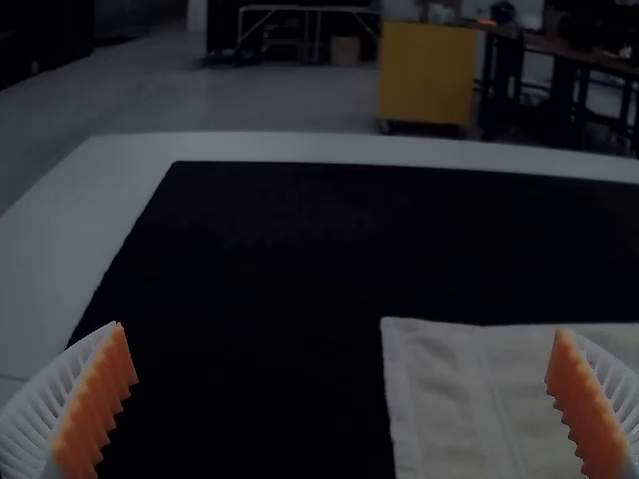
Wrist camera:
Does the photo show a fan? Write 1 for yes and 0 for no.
0
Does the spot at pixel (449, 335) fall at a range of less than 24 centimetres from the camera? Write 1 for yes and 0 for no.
0
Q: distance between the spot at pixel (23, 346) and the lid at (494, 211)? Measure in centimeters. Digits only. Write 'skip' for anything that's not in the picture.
skip
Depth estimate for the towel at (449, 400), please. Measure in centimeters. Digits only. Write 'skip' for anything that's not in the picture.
40.1
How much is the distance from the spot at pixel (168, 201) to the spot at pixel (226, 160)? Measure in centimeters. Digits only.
19.8
